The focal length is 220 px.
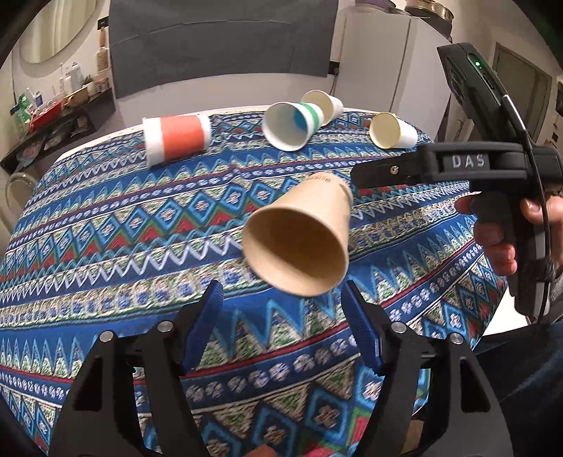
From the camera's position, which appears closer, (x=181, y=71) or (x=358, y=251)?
(x=358, y=251)

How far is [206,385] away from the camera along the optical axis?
105 mm

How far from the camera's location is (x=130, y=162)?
26.6cm

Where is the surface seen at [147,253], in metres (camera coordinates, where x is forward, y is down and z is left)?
(0.166, 0.022, 0.119)

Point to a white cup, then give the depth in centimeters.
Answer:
(324,104), 36.3 centimeters

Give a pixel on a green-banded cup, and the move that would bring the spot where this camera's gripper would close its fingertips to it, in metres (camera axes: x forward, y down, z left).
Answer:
(291,123), offset (0.175, -0.197, -0.017)

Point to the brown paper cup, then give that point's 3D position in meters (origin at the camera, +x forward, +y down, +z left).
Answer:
[299, 239], at (0.179, 0.009, -0.016)

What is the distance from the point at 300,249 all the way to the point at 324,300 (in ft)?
0.151

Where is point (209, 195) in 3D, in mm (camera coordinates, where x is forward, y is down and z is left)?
(225, -36, 77)

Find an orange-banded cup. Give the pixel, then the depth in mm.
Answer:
(175, 139), 235 mm

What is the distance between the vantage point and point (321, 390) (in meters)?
0.109

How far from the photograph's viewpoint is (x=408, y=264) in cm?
18.5

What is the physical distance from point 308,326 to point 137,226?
184mm

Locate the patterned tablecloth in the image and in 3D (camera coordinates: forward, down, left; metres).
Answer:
(105, 246), at (0.163, 0.017, 0.174)

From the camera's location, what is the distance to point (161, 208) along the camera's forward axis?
0.205m

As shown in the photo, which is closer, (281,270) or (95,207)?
(281,270)

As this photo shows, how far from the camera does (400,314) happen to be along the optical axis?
0.149 metres

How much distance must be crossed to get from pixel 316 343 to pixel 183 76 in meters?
1.140

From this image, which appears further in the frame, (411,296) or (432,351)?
(411,296)

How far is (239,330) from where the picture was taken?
13.4cm

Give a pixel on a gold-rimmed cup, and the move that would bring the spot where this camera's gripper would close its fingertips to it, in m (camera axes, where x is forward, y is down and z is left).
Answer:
(392, 129), offset (0.202, -0.218, -0.208)

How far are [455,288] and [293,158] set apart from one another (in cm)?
26.5

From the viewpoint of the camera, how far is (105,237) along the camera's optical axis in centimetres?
17.0
